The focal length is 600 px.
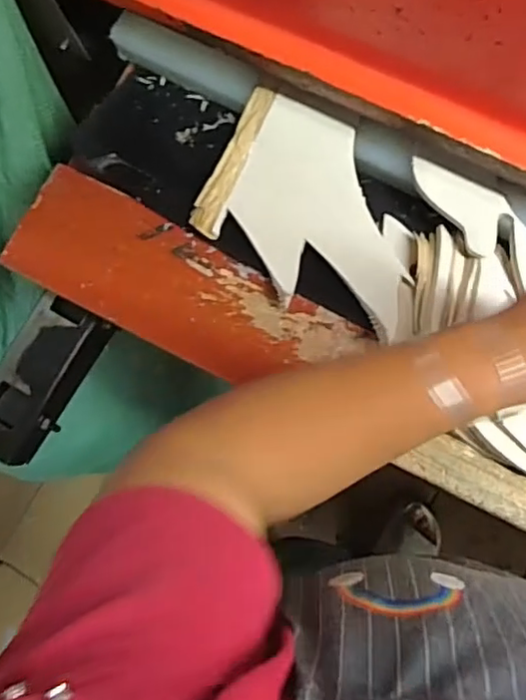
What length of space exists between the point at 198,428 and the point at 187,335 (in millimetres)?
185

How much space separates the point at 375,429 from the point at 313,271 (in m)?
0.205

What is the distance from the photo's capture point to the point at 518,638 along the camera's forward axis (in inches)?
10.35

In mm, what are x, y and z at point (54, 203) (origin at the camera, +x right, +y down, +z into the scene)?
(-197, -138, 570)

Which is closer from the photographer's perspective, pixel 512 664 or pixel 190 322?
pixel 512 664

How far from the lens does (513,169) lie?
465 mm

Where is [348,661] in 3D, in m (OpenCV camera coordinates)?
(0.034, 0.123, 0.242)

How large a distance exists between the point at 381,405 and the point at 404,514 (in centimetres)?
99.5

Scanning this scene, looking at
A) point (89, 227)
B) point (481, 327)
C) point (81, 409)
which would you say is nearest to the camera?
point (481, 327)

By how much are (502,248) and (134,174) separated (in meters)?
0.345

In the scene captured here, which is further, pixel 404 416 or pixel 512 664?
pixel 404 416

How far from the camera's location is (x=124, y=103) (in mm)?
592

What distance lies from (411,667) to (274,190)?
40.9 centimetres

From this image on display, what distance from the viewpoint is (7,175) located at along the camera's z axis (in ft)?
2.030

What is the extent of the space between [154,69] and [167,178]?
12.8cm

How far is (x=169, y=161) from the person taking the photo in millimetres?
579

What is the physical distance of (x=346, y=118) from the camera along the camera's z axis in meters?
0.534

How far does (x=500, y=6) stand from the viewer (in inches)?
14.25

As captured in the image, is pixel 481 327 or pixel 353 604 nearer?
pixel 353 604

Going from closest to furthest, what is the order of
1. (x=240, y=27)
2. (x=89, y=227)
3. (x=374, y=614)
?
(x=374, y=614), (x=240, y=27), (x=89, y=227)

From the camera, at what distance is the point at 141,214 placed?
1.844ft

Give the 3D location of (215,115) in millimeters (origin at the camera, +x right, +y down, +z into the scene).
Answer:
(-48, -234, 596)

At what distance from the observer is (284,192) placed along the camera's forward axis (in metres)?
0.543
